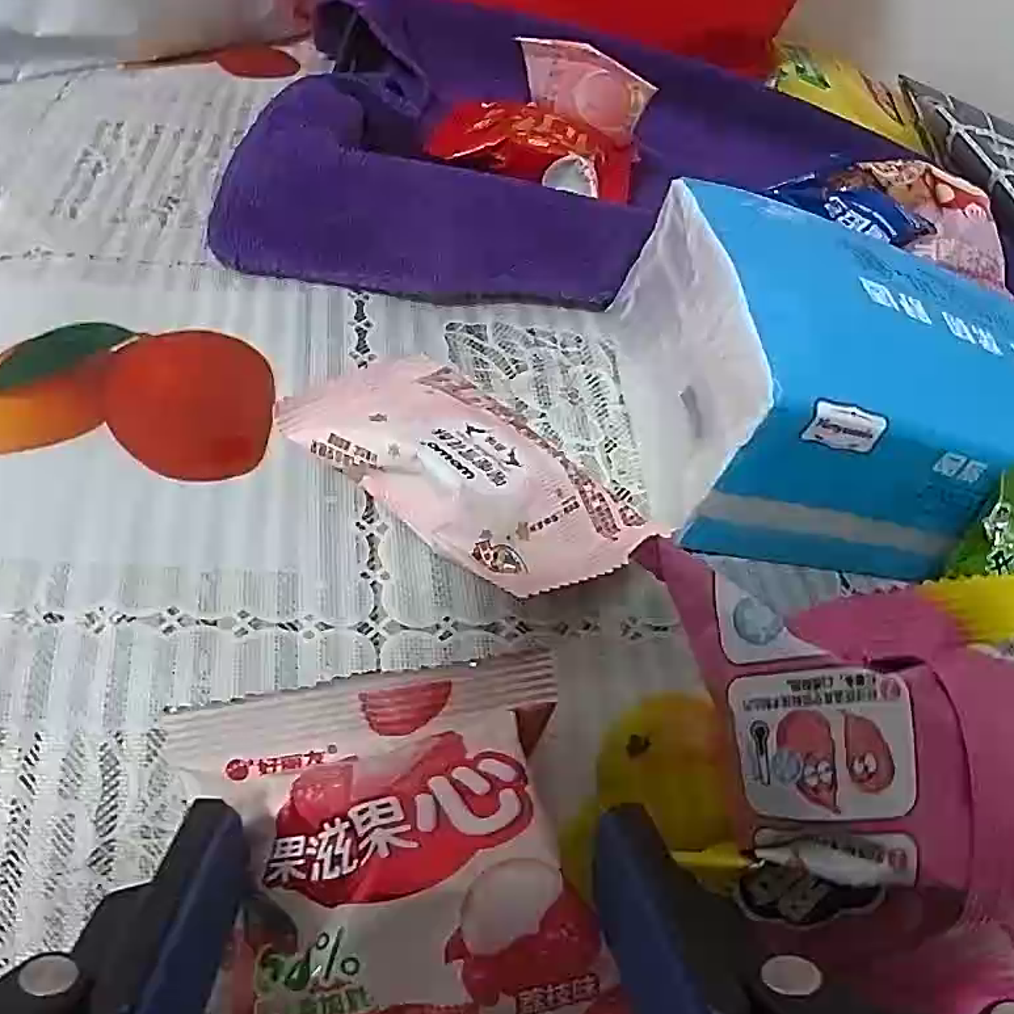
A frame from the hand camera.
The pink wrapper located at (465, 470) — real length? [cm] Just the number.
7.3
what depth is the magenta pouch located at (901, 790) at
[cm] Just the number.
9.2
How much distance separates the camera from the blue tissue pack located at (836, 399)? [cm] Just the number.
13.9
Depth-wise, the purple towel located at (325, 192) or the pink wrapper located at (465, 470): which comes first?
pink wrapper
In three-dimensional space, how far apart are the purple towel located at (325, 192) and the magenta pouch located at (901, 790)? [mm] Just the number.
192
